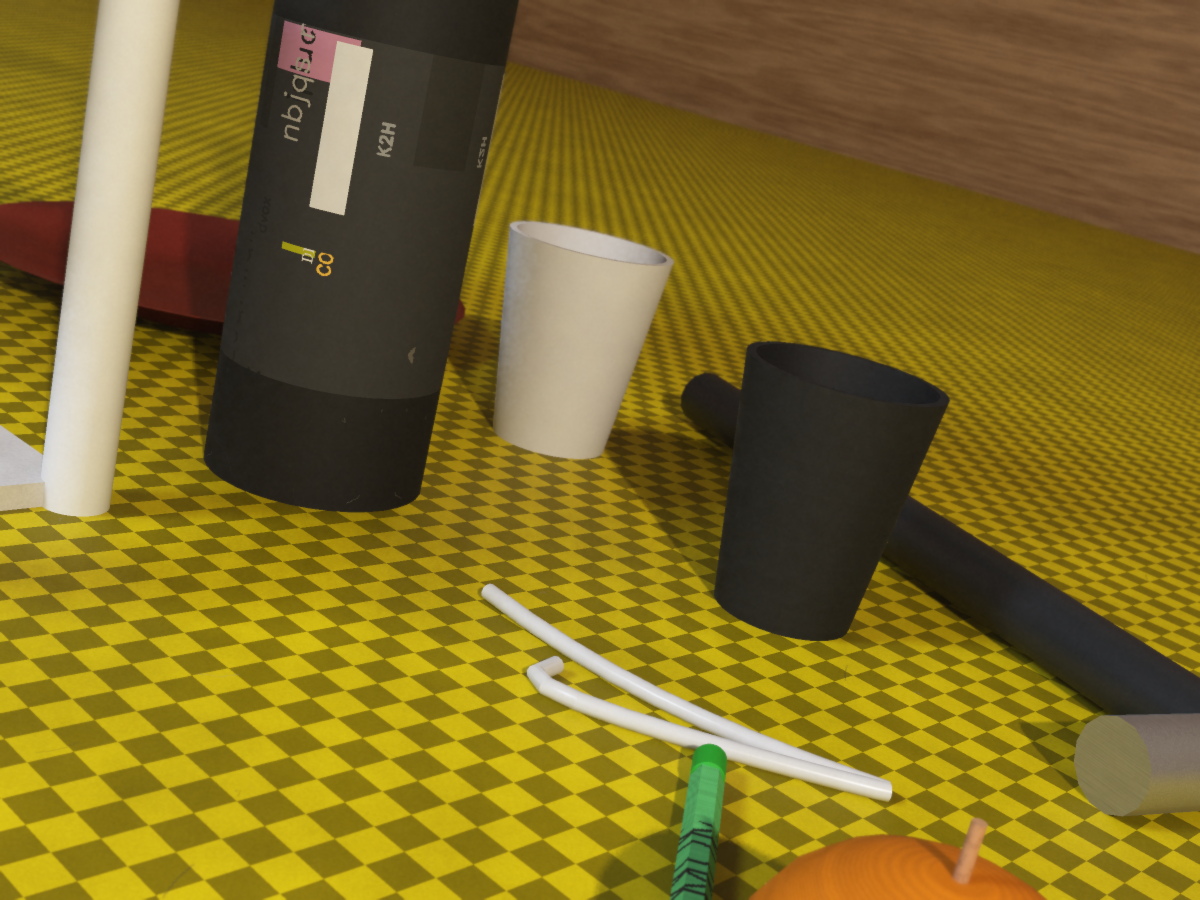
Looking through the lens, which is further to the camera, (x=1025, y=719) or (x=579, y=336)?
(x=579, y=336)

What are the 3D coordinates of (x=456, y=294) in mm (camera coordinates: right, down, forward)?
(-48, -52, 492)

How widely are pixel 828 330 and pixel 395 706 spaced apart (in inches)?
28.14

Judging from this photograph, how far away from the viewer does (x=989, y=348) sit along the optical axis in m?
1.118

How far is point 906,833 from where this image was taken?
363mm

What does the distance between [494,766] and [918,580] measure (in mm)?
251

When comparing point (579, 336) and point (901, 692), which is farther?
point (579, 336)

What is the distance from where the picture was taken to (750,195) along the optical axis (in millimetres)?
1857

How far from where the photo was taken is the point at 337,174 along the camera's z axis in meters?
0.451

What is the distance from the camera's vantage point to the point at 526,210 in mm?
1269

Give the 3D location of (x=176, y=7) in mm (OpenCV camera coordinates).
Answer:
(-116, -121, 401)

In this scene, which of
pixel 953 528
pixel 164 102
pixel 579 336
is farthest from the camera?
pixel 579 336

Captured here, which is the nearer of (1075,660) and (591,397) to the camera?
(1075,660)

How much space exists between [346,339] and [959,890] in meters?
0.296

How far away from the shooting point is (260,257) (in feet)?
1.533

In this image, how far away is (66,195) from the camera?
884mm

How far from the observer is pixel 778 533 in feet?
1.502

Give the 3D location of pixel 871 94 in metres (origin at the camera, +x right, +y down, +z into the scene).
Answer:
(0.589, -0.771, 3.191)

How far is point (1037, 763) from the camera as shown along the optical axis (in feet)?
1.378

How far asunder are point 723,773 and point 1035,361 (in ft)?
2.693

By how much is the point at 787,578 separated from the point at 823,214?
4.693 feet

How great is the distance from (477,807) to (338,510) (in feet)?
0.579

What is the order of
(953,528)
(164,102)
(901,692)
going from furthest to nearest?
(953,528) → (901,692) → (164,102)
